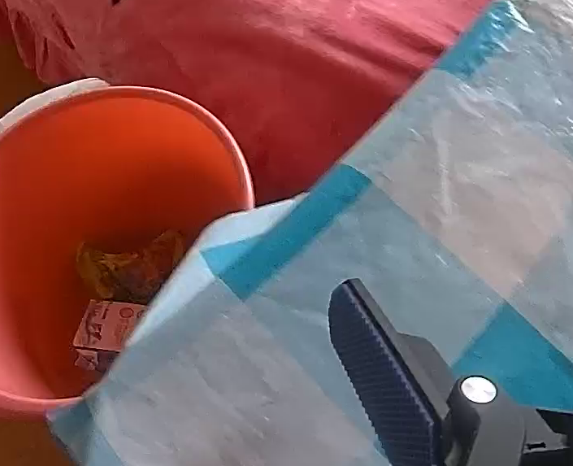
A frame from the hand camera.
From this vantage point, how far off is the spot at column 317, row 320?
14.5 cm
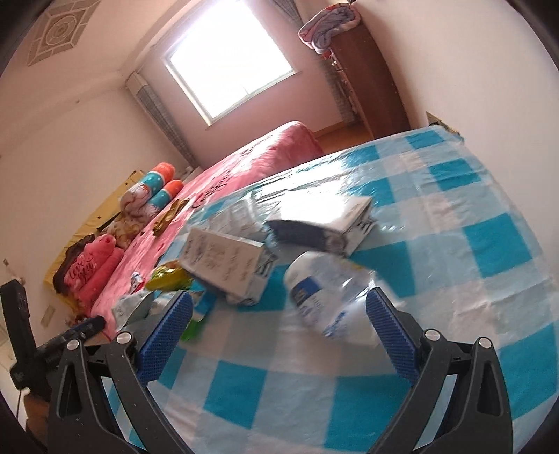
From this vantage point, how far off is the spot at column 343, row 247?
18.2 cm
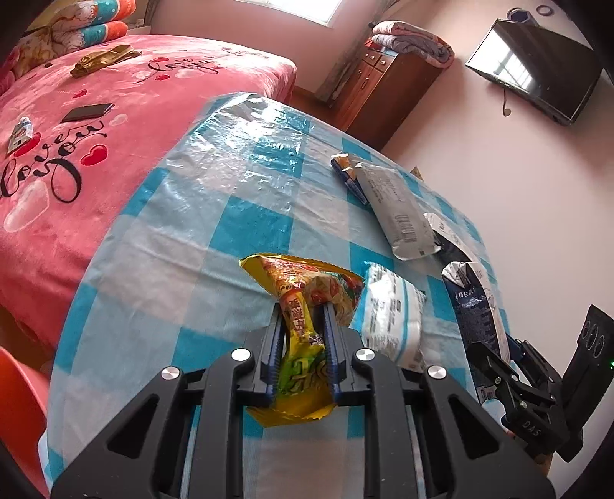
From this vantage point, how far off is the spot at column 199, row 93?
45.3 cm
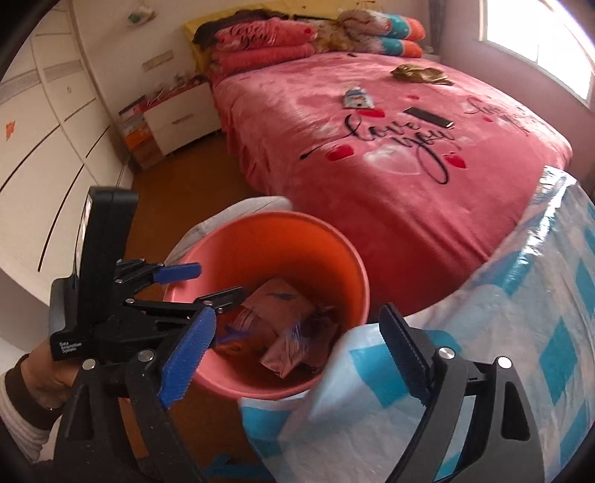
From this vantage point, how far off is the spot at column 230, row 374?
22.7 cm
